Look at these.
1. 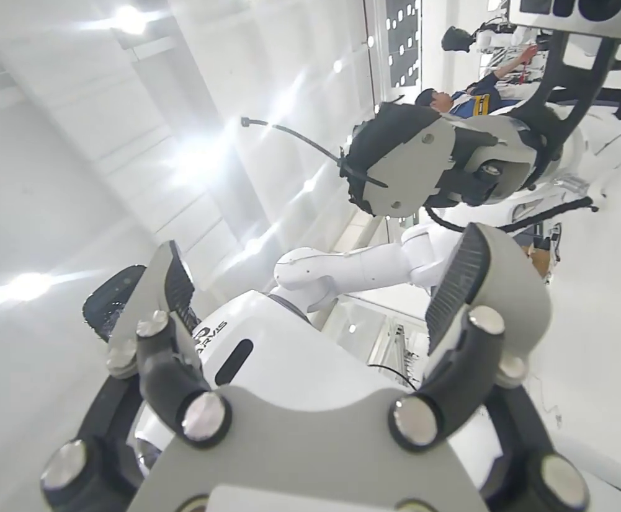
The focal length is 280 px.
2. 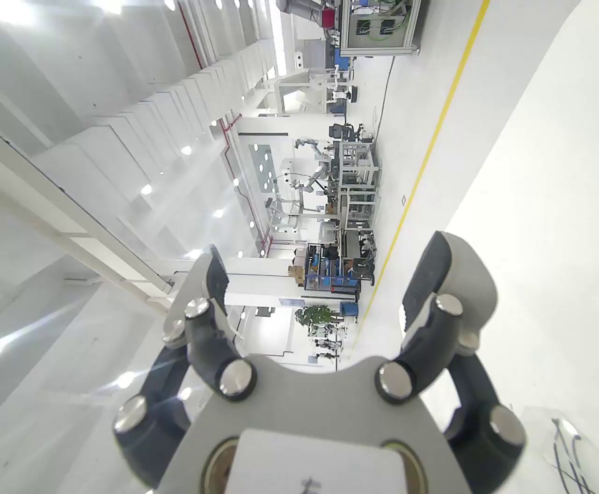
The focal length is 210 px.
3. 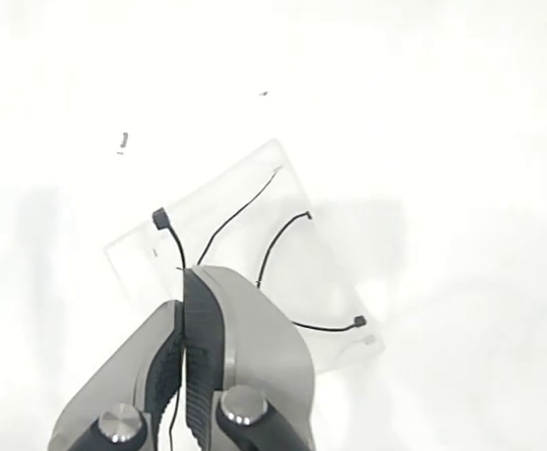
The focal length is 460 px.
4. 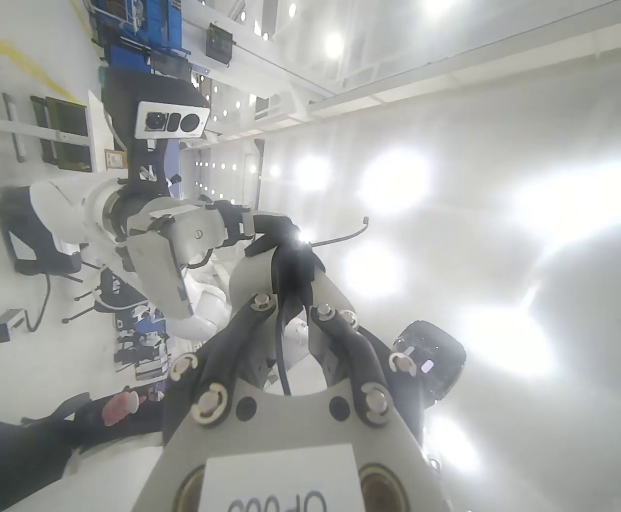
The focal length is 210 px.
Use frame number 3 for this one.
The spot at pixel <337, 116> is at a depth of 0.2m.
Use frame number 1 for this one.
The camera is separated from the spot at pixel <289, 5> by 4.5m.
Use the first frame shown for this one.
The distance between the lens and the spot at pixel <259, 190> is 5.3m.
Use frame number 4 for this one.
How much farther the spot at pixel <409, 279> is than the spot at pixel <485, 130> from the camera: 0.8m.
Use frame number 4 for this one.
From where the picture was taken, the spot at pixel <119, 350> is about 3.9m away.
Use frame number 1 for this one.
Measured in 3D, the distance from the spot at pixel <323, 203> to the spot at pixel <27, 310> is 5.2m.
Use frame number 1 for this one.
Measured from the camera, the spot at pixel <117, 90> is 3.2m away.
